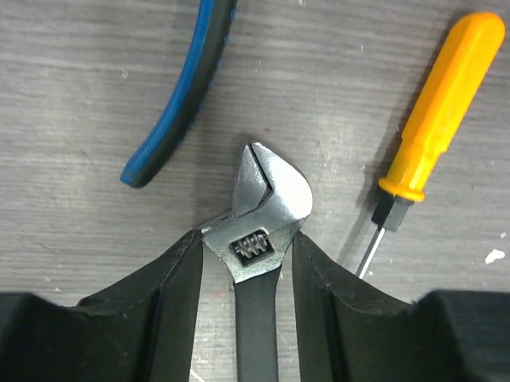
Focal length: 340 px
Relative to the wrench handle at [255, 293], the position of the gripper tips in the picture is higher.
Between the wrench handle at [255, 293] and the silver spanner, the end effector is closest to the silver spanner.
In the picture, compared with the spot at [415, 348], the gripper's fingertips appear higher.
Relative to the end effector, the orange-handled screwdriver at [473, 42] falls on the right.
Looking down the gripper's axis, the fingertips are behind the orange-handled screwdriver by 39 millimeters.
